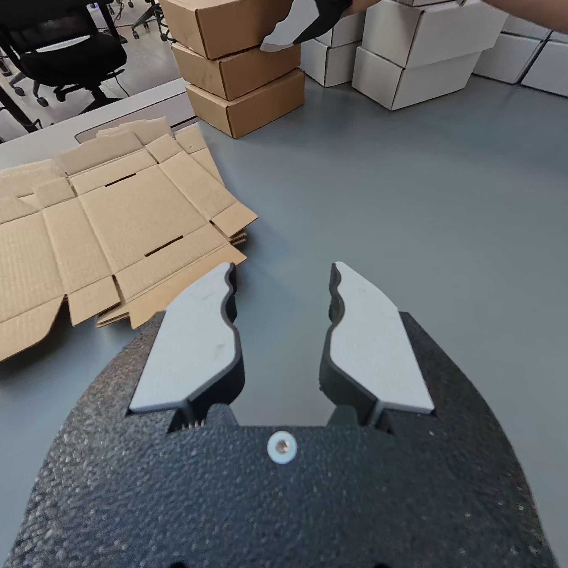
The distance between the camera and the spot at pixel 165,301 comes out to 7 in.
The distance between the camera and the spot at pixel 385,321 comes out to 3 in.
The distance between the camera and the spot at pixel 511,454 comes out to 2 in.
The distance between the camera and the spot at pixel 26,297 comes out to 8 in.
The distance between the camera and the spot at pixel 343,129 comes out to 14 in.
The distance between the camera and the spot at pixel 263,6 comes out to 11 in.
